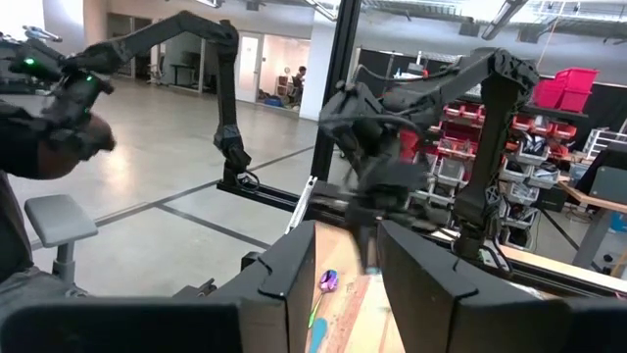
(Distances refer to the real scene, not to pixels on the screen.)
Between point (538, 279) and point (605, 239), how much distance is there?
2.025m

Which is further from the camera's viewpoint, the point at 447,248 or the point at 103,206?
the point at 103,206

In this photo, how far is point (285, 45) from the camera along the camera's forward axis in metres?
4.948

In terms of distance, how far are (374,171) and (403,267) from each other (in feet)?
1.017

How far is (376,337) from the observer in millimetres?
440

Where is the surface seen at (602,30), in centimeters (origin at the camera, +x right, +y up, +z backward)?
(332.7, 168.6, -365.1)

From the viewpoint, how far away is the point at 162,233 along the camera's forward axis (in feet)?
6.604

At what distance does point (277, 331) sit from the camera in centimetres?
5.2

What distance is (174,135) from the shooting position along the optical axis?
417.7 cm

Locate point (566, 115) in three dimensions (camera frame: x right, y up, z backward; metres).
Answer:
(1.404, 0.341, -1.751)

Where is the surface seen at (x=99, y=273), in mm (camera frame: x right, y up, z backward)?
(-1092, -489, -1590)

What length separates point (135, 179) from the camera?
2.693m

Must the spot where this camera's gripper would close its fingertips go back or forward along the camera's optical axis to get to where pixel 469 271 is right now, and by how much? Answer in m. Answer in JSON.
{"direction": "back", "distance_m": 0.041}

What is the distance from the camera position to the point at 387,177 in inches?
14.63

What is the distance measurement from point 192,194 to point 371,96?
8.140 ft

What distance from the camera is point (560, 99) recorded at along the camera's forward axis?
1.766 m

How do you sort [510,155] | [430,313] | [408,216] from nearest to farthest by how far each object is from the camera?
[430,313] → [408,216] → [510,155]

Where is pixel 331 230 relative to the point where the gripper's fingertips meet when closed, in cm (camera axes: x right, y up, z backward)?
(2.7, -10.4, -60.5)

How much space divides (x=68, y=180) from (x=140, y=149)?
1022mm

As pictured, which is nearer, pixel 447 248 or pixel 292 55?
pixel 447 248

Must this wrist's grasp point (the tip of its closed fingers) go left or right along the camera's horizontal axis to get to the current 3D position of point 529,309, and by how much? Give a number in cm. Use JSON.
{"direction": "right", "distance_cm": 1.7}

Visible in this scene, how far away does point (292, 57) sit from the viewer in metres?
4.977

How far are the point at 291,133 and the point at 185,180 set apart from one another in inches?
83.45

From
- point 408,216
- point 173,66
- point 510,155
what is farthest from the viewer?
point 173,66

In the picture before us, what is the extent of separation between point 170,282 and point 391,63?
9.888ft

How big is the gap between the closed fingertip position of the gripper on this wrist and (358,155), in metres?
0.316

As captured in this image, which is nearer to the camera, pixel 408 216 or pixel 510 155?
pixel 408 216
